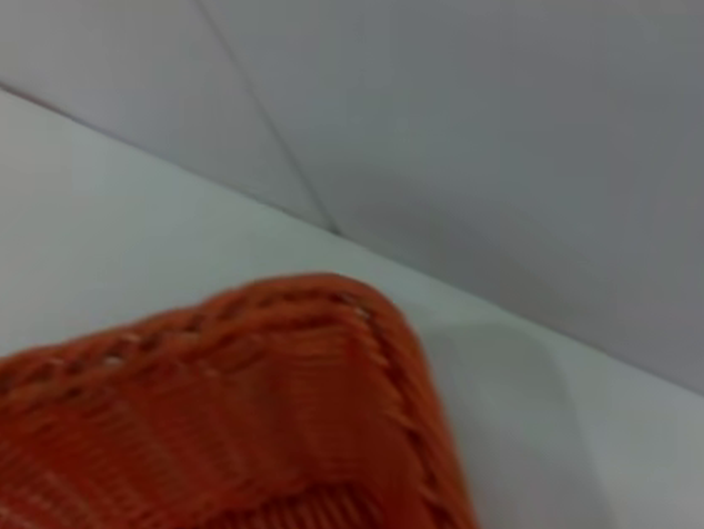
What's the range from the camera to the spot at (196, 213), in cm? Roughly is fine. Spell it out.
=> forty-five centimetres
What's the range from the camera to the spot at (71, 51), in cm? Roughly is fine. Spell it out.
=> forty-three centimetres
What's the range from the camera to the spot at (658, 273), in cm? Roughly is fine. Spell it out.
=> twenty-eight centimetres
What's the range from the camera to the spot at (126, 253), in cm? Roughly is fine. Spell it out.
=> forty-five centimetres
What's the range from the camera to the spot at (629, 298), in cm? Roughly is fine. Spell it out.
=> thirty-one centimetres
